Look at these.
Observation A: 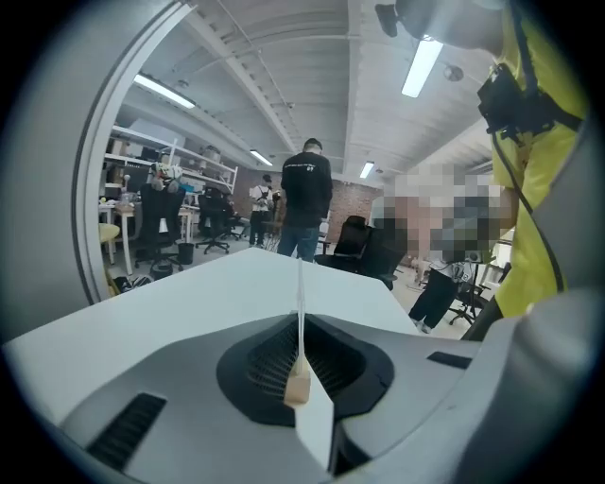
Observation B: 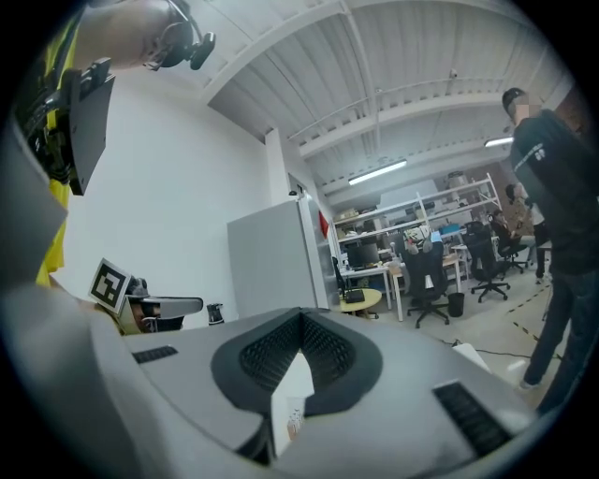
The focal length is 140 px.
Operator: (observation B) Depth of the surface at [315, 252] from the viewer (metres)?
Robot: 0.63 metres
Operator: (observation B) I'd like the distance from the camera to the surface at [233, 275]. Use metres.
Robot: 0.79 metres
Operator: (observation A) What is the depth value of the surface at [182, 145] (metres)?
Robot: 2.64 metres
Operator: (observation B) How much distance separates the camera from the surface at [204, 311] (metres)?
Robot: 0.67 metres
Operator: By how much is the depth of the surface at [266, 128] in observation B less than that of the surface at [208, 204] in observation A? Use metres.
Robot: 0.39 metres
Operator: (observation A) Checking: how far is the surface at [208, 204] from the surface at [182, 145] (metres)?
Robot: 2.61 metres
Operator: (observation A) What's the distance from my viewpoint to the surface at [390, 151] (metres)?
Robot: 2.71 metres
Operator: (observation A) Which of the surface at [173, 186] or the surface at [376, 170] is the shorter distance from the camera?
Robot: the surface at [173, 186]
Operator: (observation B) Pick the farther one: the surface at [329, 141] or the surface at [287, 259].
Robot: the surface at [329, 141]
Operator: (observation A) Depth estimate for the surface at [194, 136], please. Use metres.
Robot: 2.50 metres
